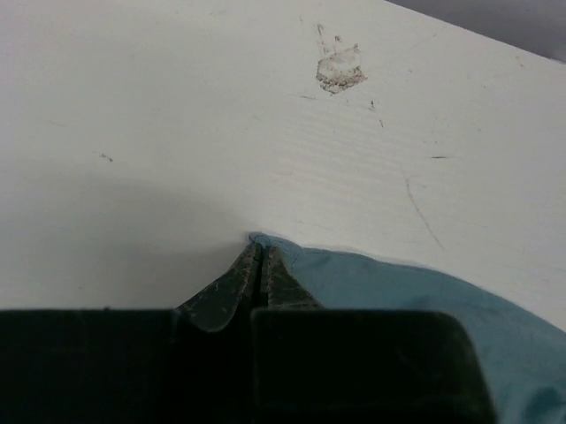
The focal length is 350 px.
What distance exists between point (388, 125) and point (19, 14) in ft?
0.603

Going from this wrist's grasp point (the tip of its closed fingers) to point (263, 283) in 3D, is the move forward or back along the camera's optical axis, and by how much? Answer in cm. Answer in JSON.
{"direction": "back", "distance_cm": 4.8}

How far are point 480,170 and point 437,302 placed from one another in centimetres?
7.6

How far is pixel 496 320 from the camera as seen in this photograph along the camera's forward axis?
0.560 ft

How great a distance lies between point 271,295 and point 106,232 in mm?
94

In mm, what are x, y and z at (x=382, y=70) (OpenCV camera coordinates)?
(57, -78, 185)

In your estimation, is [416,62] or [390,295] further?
[416,62]

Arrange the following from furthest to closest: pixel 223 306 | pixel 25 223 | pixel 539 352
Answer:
pixel 539 352 → pixel 25 223 → pixel 223 306

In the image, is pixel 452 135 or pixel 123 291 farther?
pixel 452 135

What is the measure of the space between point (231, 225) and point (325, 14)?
0.125 metres

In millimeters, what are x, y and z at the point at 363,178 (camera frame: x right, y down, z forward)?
(44, -18, 173)

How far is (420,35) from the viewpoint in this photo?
0.631 ft

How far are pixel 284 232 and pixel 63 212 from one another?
3.82 inches

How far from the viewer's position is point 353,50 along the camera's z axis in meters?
0.184

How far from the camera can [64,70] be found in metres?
0.158

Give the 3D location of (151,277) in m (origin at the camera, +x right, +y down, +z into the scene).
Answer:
(-0.054, 0.027, 0.150)

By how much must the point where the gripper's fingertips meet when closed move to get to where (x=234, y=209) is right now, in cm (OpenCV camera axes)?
(-1.4, -1.9, 1.1)

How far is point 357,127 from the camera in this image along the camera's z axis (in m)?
0.177

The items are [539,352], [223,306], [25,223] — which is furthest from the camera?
[539,352]

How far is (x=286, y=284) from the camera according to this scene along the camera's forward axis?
9.9cm

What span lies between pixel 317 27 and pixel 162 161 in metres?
0.108

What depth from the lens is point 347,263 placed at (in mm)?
163

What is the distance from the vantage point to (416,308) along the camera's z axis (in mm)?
166

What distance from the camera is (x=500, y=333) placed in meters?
0.169

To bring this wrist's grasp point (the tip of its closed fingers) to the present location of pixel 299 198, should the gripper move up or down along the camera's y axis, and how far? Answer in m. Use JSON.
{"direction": "up", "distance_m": 0.025}

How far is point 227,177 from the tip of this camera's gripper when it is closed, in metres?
0.040
